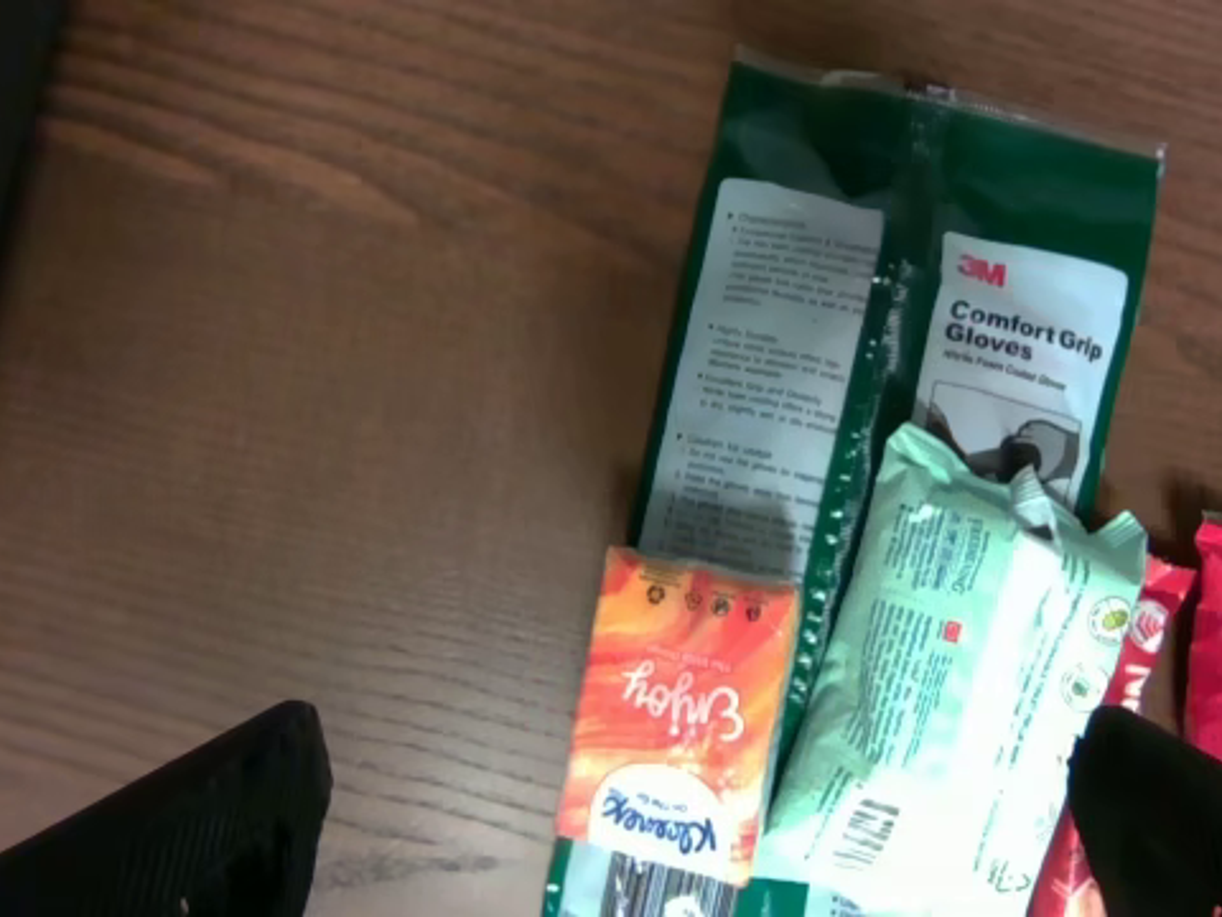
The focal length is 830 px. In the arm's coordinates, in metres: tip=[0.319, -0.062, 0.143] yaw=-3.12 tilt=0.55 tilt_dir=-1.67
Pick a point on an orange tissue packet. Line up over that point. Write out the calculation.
Orange tissue packet: pixel (696, 627)
Going straight down, the gripper lands at: (658, 636)
Offset right in the picture ~ 0.010 m
Offset up in the picture ~ 0.003 m
Picture right, in the arm's axes = (cos(yaw), sin(yaw)) = (cos(-3.12), sin(-3.12)) = (-1.000, -0.022)
Picture up, in the arm's axes = (-sin(yaw), cos(yaw)) = (0.022, -1.000)
Move = offset right * picture right + offset up * picture up = 0.010 * (-1.000, -0.022) + 0.003 * (0.022, -1.000) = (-0.010, -0.003) m
New position = tip + move = (0.319, -0.062) + (-0.010, -0.003) = (0.309, -0.065) m
Distance to move = sqrt((-0.010)**2 + (-0.003)**2) = 0.010 m
Lined up to begin with (within 0.02 m)? 0.010 < 0.02, so yes
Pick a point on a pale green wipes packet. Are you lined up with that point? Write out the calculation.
Pale green wipes packet: pixel (989, 597)
Going straight down, the gripper lands at: (658, 636)
Offset right in the picture ~ 0.086 m
Offset up in the picture ~ 0.010 m
Picture right, in the arm's axes = (cos(yaw), sin(yaw)) = (cos(-3.12), sin(-3.12)) = (-1.000, -0.022)
Picture up, in the arm's axes = (-sin(yaw), cos(yaw)) = (0.022, -1.000)
Move = offset right * picture right + offset up * picture up = 0.086 * (-1.000, -0.022) + 0.010 * (0.022, -1.000) = (-0.086, -0.012) m
New position = tip + move = (0.319, -0.062) + (-0.086, -0.012) = (0.233, -0.074) m
Distance to move = sqrt((-0.086)**2 + (-0.012)**2) = 0.087 m
Lined up (within 0.02 m)? 0.087 >= 0.02, so no
